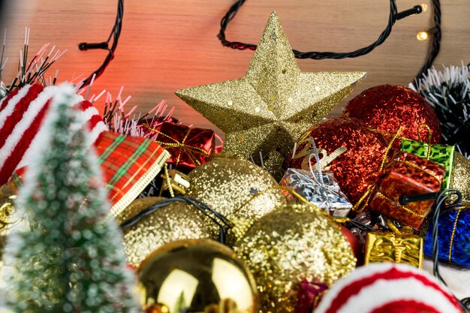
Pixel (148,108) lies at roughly 24.5 inches from the camera.
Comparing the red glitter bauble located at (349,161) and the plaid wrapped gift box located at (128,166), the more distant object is the red glitter bauble.
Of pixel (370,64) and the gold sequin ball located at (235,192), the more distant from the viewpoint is pixel (370,64).
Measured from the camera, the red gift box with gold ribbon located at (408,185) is 17.1 inches away.
